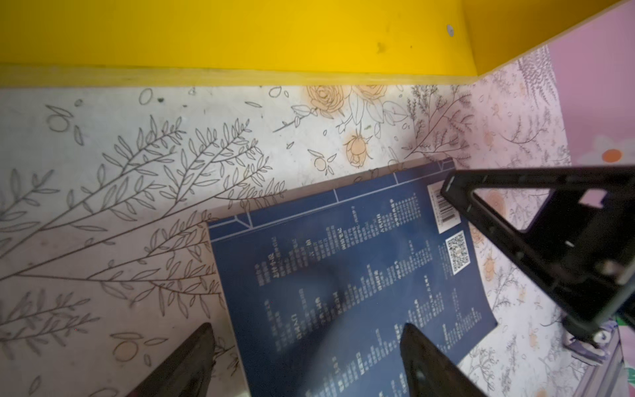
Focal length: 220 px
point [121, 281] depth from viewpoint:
8.6 centimeters.
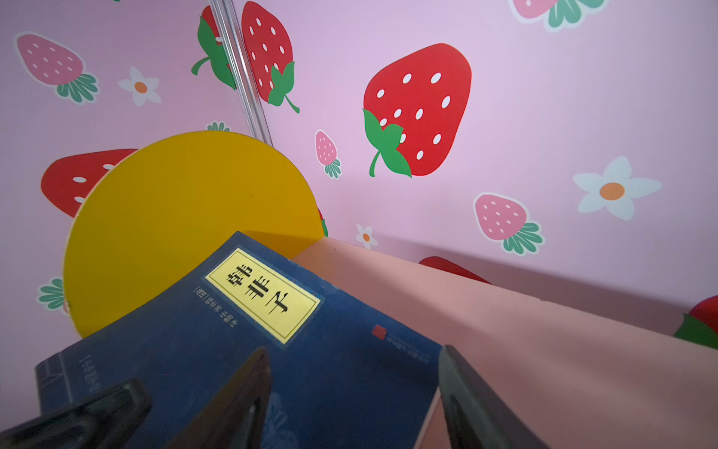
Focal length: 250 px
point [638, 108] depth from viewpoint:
23.2 centimeters.
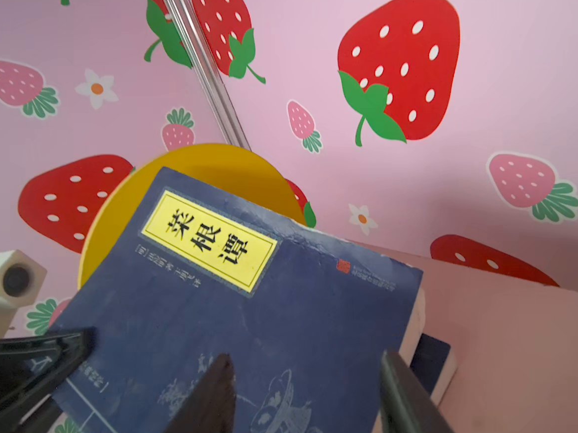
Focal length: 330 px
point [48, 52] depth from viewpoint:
54.5 centimeters.
